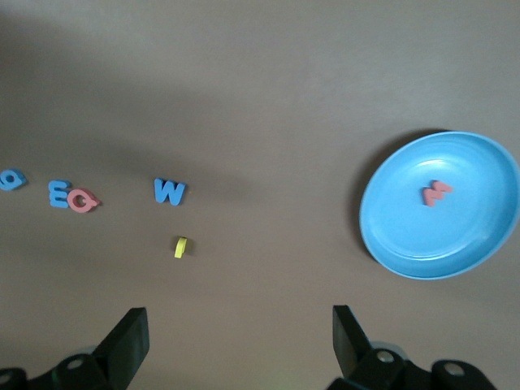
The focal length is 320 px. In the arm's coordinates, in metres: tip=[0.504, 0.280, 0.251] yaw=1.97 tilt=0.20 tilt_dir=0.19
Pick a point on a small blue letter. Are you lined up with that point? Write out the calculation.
Small blue letter: pixel (11, 178)
Where the gripper would land: (259, 181)
Gap right in the picture ~ -0.326 m
Gap up in the picture ~ 0.009 m
Picture right, in the arm's axes = (cos(yaw), sin(yaw)) = (cos(1.97), sin(1.97)) = (-0.389, 0.921)
Picture up, in the arm's axes = (-sin(yaw), cos(yaw)) = (-0.921, -0.389)
Move = gap right * picture right + gap up * picture up = -0.326 * (-0.389, 0.921) + 0.009 * (-0.921, -0.389) = (0.119, -0.304) m
New position = tip + move = (0.504, 0.280) + (0.119, -0.304) = (0.623, -0.024) m
Distance to move = sqrt(0.119**2 + (-0.304)**2) = 0.326 m
Lined up (within 0.02 m)? 0.326 >= 0.02, so no
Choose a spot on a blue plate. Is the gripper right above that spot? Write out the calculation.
Blue plate: pixel (443, 239)
Where the gripper would land: (259, 181)
Gap right in the picture ~ 0.246 m
Gap up in the picture ~ -0.081 m
Picture right, in the arm's axes = (cos(yaw), sin(yaw)) = (cos(1.97), sin(1.97)) = (-0.389, 0.921)
Picture up, in the arm's axes = (-sin(yaw), cos(yaw)) = (-0.921, -0.389)
Move = gap right * picture right + gap up * picture up = 0.246 * (-0.389, 0.921) + (-0.081) * (-0.921, -0.389) = (-0.021, 0.258) m
New position = tip + move = (0.504, 0.280) + (-0.021, 0.258) = (0.483, 0.538) m
Distance to move = sqrt((-0.021)**2 + 0.258**2) = 0.259 m
Lined up (within 0.02 m)? 0.259 >= 0.02, so no
